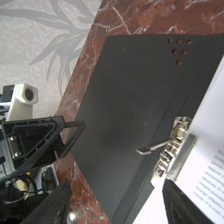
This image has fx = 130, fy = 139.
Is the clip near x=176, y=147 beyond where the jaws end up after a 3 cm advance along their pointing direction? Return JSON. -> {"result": true}
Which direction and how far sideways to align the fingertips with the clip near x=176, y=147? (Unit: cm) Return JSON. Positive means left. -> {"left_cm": -8.2}
